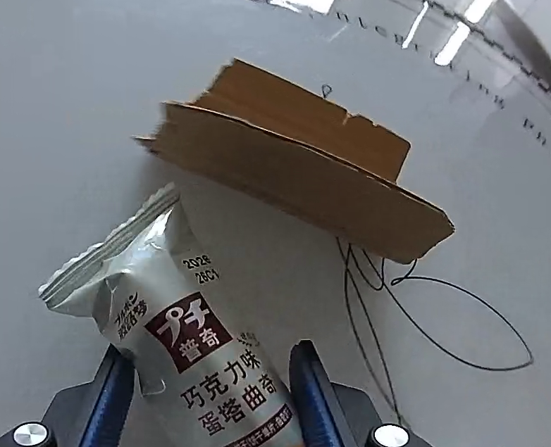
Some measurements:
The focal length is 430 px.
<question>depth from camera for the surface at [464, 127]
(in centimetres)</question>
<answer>26.2cm.</answer>
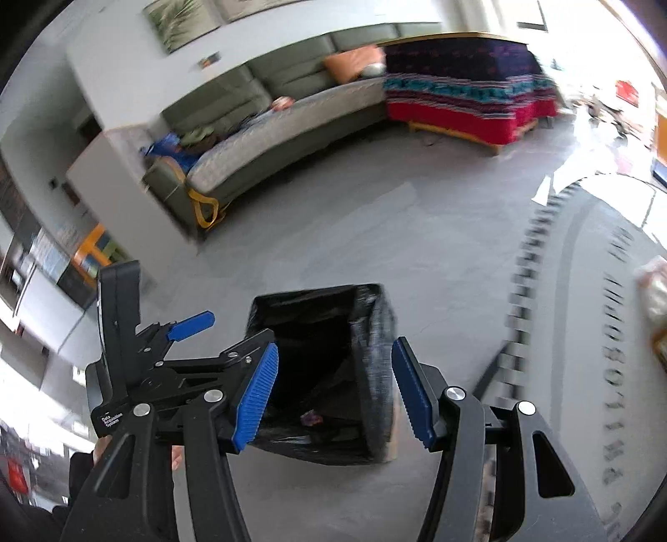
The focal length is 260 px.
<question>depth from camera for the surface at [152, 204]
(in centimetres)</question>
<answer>106.3cm.</answer>
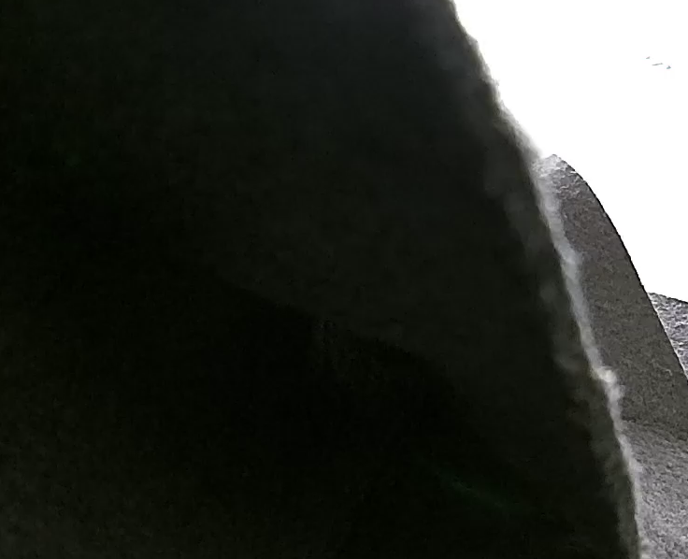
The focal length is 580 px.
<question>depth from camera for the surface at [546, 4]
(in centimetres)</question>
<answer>41.0cm.</answer>
